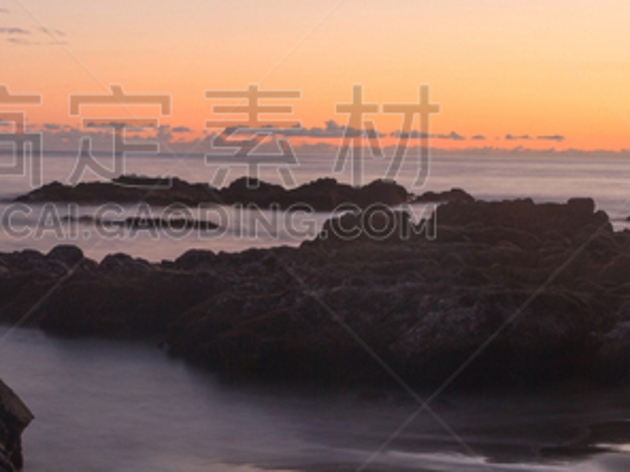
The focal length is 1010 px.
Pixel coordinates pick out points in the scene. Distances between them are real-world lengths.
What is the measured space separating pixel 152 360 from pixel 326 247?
6.59 meters

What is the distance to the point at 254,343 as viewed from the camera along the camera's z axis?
16.6m

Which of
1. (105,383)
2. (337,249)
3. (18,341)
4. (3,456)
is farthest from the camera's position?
(337,249)

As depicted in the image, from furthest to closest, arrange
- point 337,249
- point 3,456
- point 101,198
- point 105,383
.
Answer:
point 101,198 → point 337,249 → point 105,383 → point 3,456

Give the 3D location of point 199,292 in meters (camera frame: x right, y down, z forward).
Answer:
(-2.30, 1.11, 19.75)

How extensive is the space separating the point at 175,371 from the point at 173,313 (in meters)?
2.81

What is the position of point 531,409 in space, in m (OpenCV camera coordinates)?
(2.81, 2.28, 14.02)

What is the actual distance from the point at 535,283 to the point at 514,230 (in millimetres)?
6524

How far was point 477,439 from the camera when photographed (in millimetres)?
12344

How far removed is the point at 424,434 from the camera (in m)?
12.7

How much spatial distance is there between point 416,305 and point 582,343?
8.22ft

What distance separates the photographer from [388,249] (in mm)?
21247

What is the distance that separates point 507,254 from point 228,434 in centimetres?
954

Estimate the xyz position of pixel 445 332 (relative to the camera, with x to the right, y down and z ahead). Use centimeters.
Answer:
(193, 144, 1572)

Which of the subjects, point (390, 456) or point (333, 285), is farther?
point (333, 285)

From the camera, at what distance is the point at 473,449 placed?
11799 mm

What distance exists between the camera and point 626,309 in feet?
56.4

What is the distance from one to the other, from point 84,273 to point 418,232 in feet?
33.0

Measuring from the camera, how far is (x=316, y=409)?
14184 millimetres

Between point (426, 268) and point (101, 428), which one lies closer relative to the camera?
point (101, 428)

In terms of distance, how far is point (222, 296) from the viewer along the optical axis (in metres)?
18.5

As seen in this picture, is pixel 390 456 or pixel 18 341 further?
pixel 18 341

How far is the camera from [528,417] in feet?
44.3
